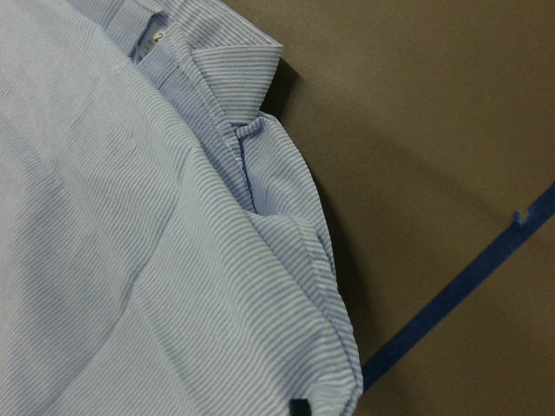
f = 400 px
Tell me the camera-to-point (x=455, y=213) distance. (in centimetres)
~20 cm
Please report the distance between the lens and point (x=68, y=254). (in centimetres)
~24 cm
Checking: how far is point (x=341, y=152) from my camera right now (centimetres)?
~22 cm
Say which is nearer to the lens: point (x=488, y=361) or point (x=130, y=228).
point (x=488, y=361)
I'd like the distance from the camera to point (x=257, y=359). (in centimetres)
~17 cm
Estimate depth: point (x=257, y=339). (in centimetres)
~17 cm
